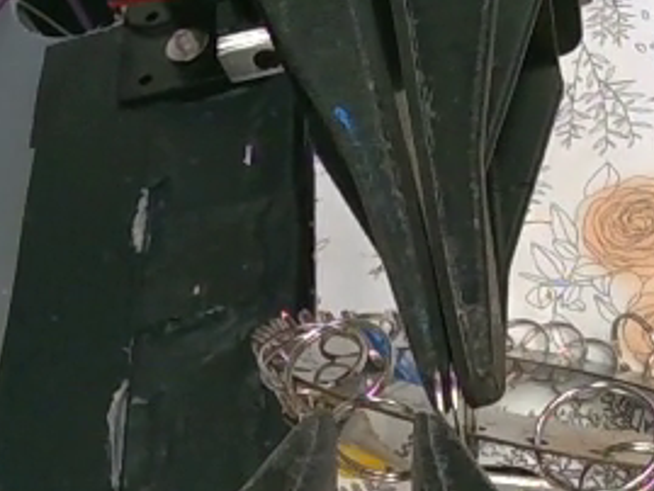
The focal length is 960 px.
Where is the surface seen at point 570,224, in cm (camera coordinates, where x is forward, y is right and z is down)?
(32.4, 8.3, -0.7)

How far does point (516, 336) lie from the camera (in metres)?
0.307

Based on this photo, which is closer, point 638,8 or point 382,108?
point 382,108

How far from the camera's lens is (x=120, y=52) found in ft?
1.461

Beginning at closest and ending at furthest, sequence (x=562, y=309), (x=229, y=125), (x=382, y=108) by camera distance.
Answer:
1. (x=382, y=108)
2. (x=562, y=309)
3. (x=229, y=125)

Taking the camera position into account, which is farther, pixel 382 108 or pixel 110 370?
pixel 110 370

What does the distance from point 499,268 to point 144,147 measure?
271mm

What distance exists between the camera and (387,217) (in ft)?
0.496

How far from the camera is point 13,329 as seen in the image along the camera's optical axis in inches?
14.74

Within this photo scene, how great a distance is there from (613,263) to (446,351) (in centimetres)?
17.5

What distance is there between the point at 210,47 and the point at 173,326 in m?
0.138

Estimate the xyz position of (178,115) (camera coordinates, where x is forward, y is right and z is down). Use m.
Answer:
(0.418, -0.063, -0.055)

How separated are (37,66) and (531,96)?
330mm

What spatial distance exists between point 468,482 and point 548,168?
0.246 m

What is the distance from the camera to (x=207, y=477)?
1.030ft

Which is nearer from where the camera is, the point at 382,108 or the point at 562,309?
the point at 382,108

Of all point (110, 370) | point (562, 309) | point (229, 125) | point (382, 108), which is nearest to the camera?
point (382, 108)

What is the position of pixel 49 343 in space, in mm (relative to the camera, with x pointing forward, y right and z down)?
(365, -104, 38)

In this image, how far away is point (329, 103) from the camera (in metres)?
0.151

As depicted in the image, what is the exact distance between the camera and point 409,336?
0.506ft

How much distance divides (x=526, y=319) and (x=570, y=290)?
0.057ft

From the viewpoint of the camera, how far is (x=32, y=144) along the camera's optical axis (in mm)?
433

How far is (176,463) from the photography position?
0.320 m
